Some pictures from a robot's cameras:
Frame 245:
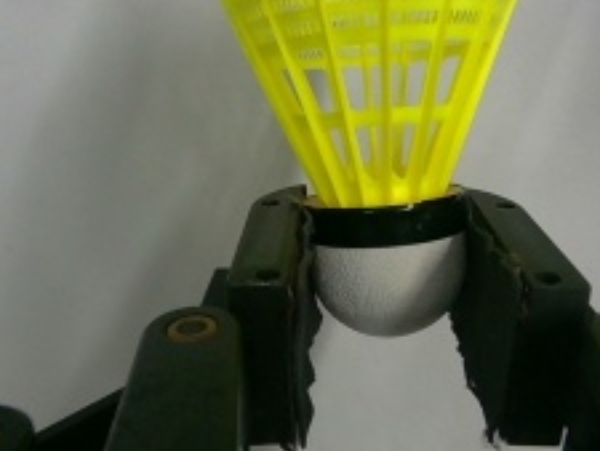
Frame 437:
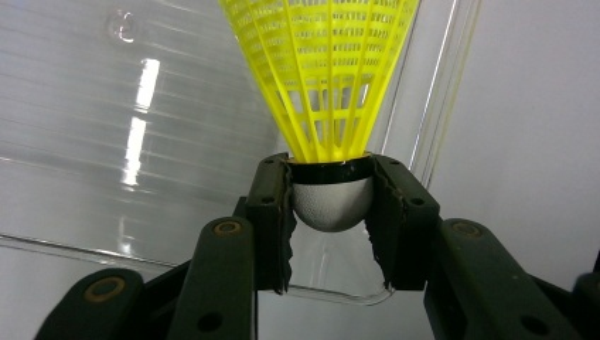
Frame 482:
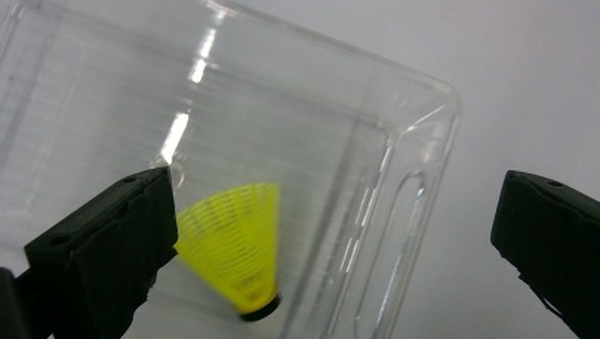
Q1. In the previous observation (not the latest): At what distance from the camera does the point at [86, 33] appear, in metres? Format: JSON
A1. {"estimate_m": 0.146}

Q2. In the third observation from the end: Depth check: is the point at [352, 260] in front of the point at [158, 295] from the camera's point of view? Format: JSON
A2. {"estimate": true}

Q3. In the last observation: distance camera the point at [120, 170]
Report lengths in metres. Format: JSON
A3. {"estimate_m": 0.199}

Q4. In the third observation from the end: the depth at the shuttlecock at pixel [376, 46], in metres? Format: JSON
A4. {"estimate_m": 0.068}

